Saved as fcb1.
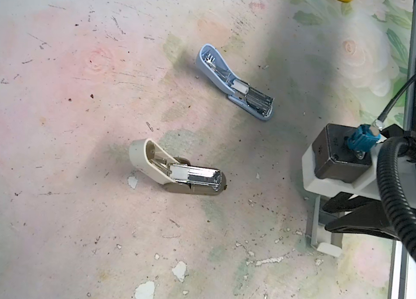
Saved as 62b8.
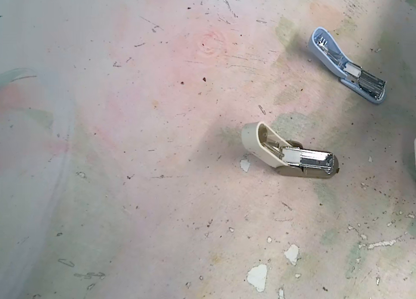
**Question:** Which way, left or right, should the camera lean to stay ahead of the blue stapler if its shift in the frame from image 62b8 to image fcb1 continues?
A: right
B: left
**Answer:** B

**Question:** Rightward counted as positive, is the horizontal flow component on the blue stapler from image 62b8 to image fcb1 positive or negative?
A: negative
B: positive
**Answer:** A

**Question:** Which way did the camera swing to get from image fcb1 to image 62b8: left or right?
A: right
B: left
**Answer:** B

